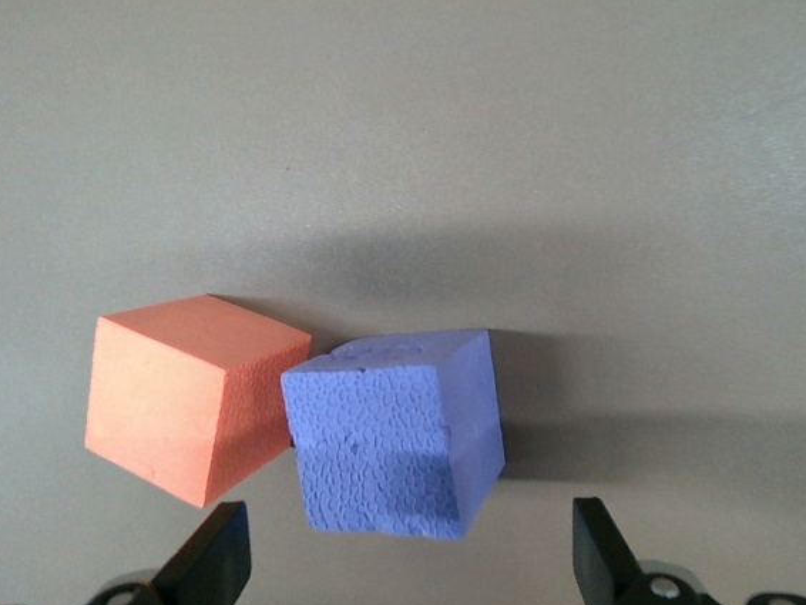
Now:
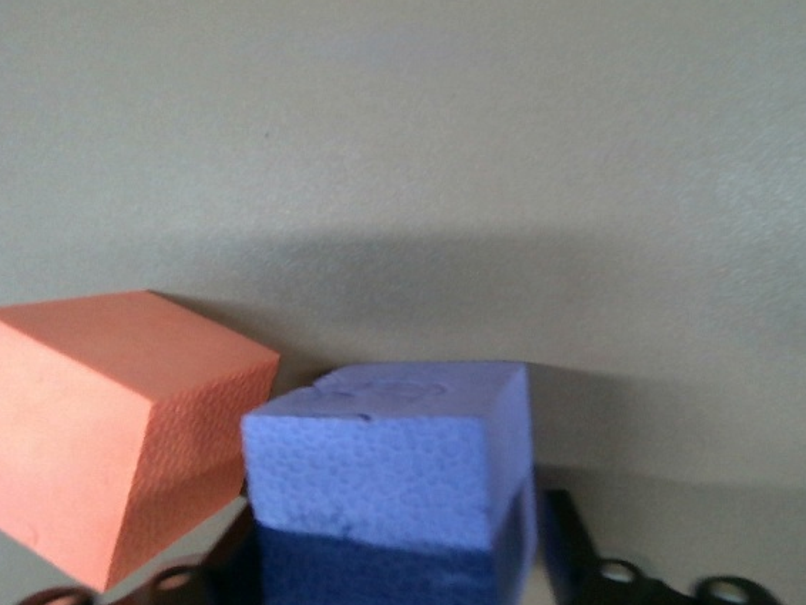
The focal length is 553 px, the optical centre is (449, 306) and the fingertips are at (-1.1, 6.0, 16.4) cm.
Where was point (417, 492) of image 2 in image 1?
[399, 418]
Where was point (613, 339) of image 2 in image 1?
[557, 307]
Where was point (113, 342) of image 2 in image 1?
[191, 332]
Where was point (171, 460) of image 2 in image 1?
[240, 414]
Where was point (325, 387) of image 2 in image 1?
[338, 354]
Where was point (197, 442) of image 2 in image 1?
[257, 401]
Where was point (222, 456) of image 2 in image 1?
[275, 412]
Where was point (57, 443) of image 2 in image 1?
[162, 405]
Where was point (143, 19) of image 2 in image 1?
[187, 87]
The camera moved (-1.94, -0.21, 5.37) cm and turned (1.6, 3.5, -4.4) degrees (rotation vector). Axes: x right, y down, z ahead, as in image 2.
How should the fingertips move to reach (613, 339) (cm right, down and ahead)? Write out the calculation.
Same point in image 1: (557, 307)
Lens distortion: small
Without the rotation = (557, 307) rotated by (-1.6, -3.5, 4.4) degrees = (521, 329)
Shift in x = 521 - 613 = -92 px
Pixels from centre = 521 - 449 = 72 px
Depth = (focal length · move right - pixels from centre · move ahead) / shift = (553 · (-1.94) - 72 · 5.37) / (-92) = (-1072.82 - 386.64) / (-92) = -1459.46 / (-92) = 15.9 cm
Right of the camera = (x - centre x) · depth / focal length = (613 - 449) · 15.9 / 553 = 4.7 cm
Down from the camera = (y - centre y) · depth / focal length = (339 - 306) · 15.9 / 553 = 0.9 cm
From the fingertips = (right, down, depth) - fingertips = (4.7, 0.9, 15.9) - (-1.1, 6.0, 16.4) = (5.8, -5.1, -0.5) cm
Between the fingers? no
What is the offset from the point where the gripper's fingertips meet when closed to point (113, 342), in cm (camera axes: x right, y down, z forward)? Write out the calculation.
Same point in image 1: (191, 332)
Lens distortion: small, but there's too little parallax to triangulate reliably
Estimated depth ≈ 15.7 cm
Right of the camera ≈ -9.7 cm
Down from the camera ≈ 1.0 cm
From the fingertips = (right, down, depth) - fingertips = (-9.7, 1.0, 15.7) - (-1.1, 6.0, 16.4) = (-8.6, -5.0, -0.7) cm
Between the fingers? no
